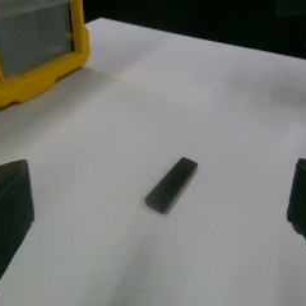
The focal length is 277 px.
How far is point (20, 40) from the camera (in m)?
0.298
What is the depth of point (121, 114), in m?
0.307
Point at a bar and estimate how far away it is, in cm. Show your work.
Position in the image: (171, 185)
Endpoints: (164, 178), (180, 190)
Span in pixels = sqrt((180 - 164)**2 + (190 - 178)**2) = 20 px
Actual span ~ 1.6 cm
Distance from the camera = focal length * actual span / span in pixels = 277 * 1.6 / 20 = 22.2 cm
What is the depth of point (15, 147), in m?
0.256
